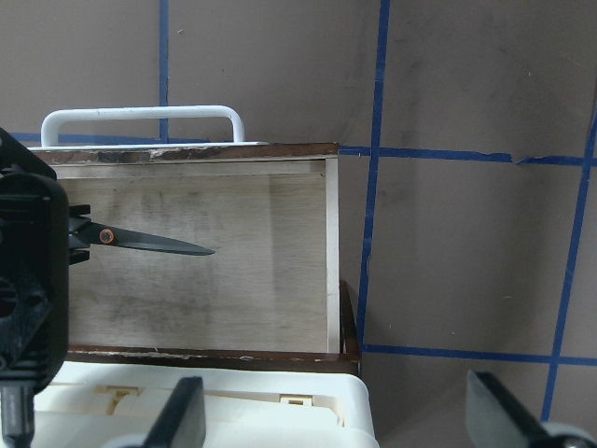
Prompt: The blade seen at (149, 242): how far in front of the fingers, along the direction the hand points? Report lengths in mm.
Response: approx. 166 millimetres

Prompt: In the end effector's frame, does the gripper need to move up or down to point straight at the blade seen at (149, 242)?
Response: up

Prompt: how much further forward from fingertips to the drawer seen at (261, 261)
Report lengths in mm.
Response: approx. 234 millimetres

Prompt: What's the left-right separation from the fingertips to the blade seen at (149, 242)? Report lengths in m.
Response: 0.126 metres left

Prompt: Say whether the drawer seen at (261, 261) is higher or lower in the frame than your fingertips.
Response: higher

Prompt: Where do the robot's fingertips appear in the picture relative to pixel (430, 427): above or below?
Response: above

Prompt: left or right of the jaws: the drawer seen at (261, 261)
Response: left

